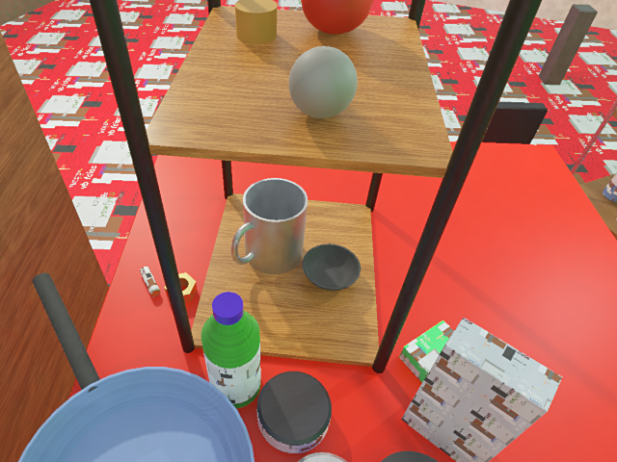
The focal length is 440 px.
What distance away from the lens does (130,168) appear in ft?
6.062

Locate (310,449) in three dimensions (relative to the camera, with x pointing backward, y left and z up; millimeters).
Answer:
(-498, -2, -245)

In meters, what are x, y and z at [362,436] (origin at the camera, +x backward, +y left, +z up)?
(-0.518, -0.061, -0.238)

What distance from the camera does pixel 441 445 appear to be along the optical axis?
51.0cm

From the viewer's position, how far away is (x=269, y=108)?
39.1cm

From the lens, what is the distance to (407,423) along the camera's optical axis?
1.746 ft

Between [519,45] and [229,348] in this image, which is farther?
[229,348]

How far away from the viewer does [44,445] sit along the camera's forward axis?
44.9 centimetres

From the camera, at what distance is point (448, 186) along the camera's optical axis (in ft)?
1.149

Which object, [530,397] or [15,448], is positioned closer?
[530,397]

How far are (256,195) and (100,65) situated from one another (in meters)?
2.302

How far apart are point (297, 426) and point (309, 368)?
0.313ft

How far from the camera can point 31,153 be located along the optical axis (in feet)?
2.879

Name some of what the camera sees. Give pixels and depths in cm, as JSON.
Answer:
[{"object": "bowl", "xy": [331, 267], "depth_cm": 67.3}, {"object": "can", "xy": [293, 412], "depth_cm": 49.5}, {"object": "mug", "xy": [268, 236], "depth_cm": 60.0}, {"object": "battery", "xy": [149, 281], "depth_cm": 62.7}]

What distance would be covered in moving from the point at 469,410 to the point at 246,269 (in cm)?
35.2

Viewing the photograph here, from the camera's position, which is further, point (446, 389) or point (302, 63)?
point (446, 389)

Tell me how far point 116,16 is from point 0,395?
83.9 cm

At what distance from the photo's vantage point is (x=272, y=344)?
580mm
